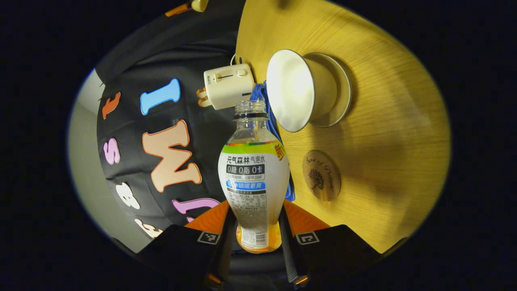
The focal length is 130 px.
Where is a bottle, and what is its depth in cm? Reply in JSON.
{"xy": [253, 161], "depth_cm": 8.1}
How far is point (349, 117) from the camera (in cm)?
10.5
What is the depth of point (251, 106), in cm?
9.2
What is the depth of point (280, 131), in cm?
29.5
